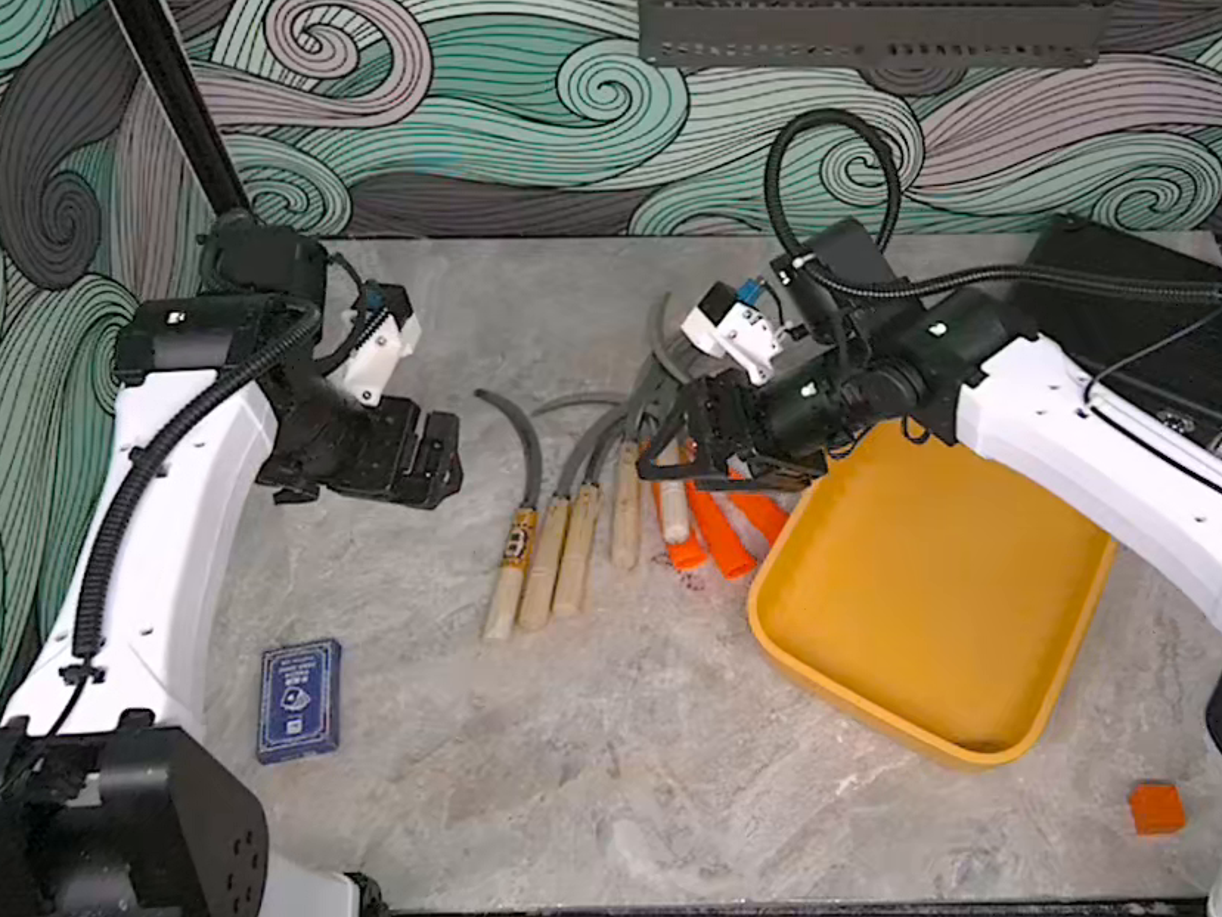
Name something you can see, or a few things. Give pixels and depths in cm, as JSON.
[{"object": "blue playing card box", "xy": [301, 681], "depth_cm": 88.4}]
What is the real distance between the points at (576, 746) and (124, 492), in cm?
50.1
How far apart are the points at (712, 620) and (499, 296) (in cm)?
45.5
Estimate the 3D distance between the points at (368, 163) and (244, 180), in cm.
14.9
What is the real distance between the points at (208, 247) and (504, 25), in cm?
51.4
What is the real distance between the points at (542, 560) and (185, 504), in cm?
50.4
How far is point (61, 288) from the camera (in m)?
0.94
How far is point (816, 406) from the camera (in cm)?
69.1
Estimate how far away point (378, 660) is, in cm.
91.8
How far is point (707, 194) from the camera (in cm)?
122.7
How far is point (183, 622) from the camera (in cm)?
45.8
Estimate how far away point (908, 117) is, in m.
1.16
